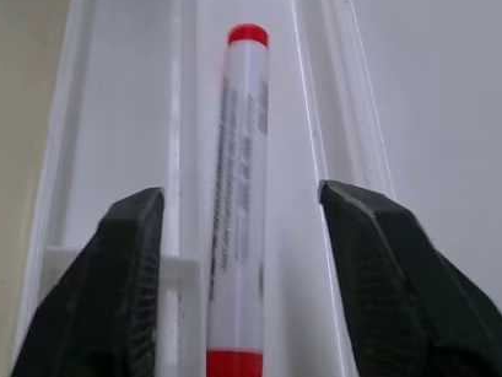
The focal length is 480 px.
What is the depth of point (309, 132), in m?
0.170
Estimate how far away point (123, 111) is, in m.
0.154
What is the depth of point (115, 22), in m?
0.170
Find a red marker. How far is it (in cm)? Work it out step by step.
Pixel: (235, 222)
Edges: (212, 234), (264, 235)
Apparent size = √((264 − 212)² + (235 − 234)²) = 52 px
True size ≈ 1.4 cm
Distance = focal length × true size ÷ apparent size = 480 × 1.4 ÷ 52 = 12.9 cm
